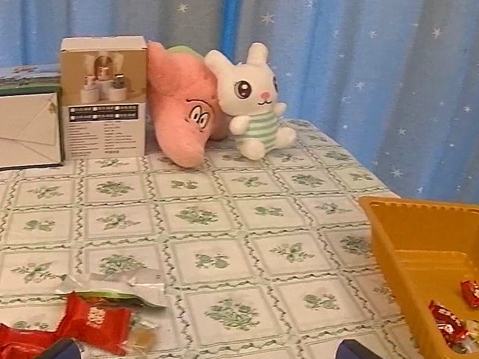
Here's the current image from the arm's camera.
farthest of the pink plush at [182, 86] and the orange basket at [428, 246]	pink plush
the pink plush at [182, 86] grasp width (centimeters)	11
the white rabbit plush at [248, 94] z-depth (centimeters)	68
